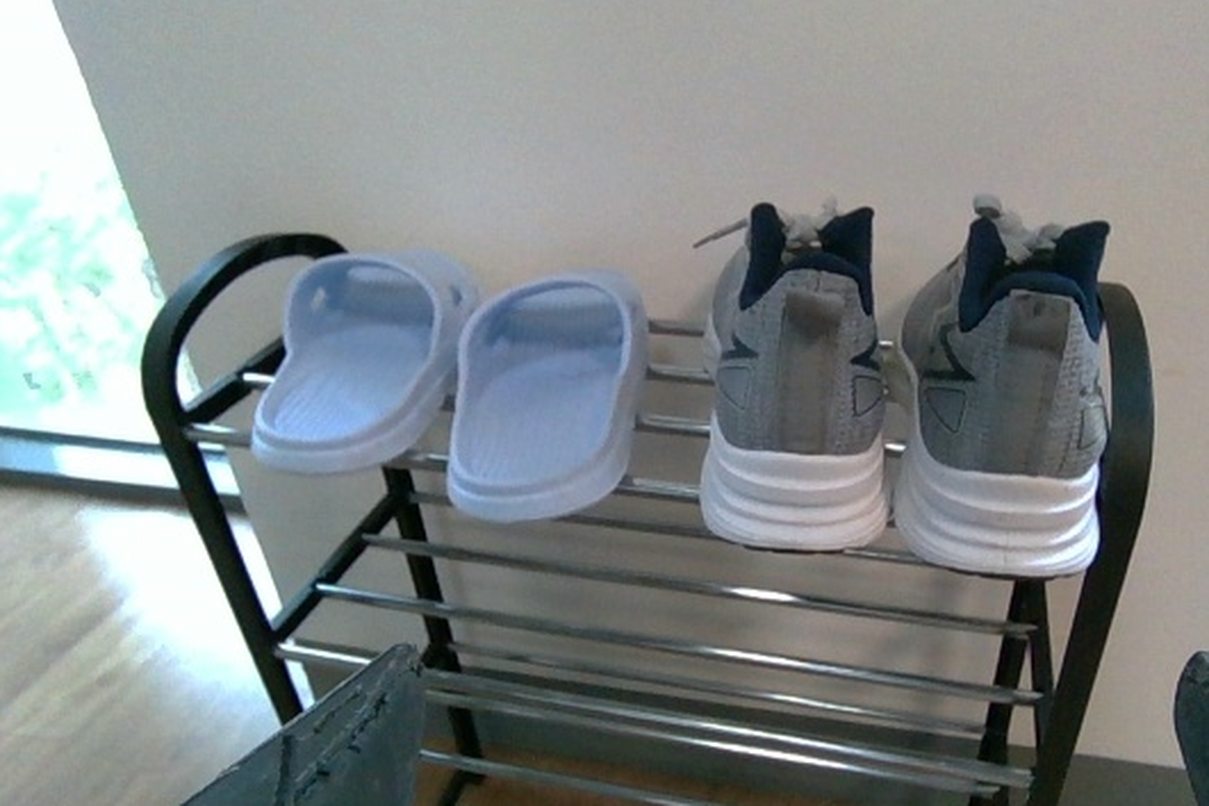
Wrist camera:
- A point further along the ray from the slipper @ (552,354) past the shoe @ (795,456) lies on which side of the shoe, left or right?
= right
- Which way in the image would the slipper need to slide to cover the shoe, left or right?
= right
